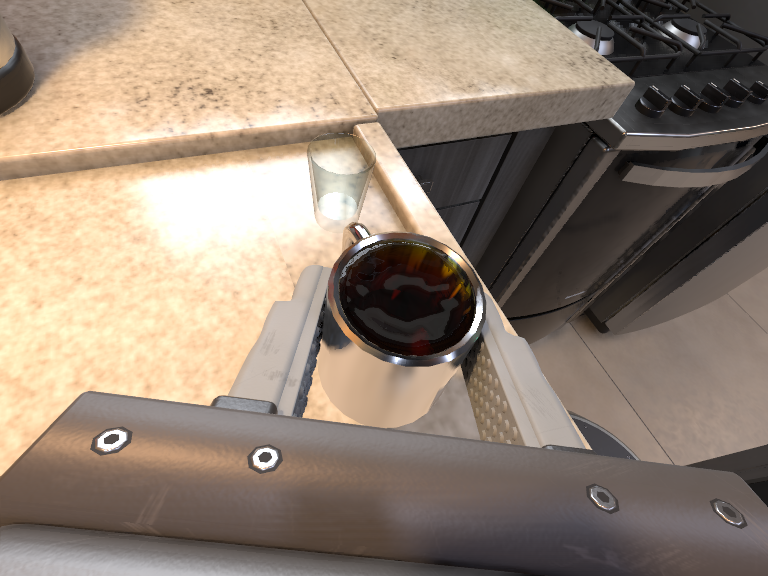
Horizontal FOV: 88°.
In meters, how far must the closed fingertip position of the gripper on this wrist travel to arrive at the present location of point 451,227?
0.60

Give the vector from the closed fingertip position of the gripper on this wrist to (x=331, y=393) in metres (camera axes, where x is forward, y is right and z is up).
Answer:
(-0.009, -0.023, -0.033)

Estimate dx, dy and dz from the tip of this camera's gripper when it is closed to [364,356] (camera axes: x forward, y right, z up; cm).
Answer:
(-4.5, -0.9, -1.4)

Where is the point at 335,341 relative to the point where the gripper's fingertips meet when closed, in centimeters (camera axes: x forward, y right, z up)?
(-3.6, -1.8, -1.1)

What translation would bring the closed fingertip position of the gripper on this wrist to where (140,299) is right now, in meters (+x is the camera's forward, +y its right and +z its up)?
(0.096, -0.156, -0.002)

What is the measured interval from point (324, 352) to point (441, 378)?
1.59 inches

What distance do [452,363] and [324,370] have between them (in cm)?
5.0

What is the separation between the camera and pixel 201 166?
32.1cm

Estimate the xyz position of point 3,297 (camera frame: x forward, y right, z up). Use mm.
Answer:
(235, -225, -6)

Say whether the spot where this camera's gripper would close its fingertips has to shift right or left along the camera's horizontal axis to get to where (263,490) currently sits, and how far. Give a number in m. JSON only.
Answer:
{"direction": "left", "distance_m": 0.020}

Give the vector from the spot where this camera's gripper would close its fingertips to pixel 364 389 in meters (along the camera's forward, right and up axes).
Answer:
(-0.029, -0.010, -0.026)

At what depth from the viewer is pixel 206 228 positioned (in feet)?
0.94

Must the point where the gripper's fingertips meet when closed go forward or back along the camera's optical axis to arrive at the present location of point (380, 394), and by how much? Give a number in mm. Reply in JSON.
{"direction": "back", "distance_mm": 30}

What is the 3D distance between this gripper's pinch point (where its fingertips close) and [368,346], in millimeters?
49

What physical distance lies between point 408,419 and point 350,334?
54mm

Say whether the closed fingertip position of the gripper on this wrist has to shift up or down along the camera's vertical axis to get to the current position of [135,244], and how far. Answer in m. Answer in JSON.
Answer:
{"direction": "up", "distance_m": 0.034}

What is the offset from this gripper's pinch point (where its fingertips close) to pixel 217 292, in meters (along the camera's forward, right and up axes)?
(0.107, -0.112, 0.002)

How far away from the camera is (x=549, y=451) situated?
0.07 meters

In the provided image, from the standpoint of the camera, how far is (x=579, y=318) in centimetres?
149.4

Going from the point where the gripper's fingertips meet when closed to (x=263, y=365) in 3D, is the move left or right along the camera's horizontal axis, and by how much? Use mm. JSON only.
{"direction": "left", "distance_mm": 32}
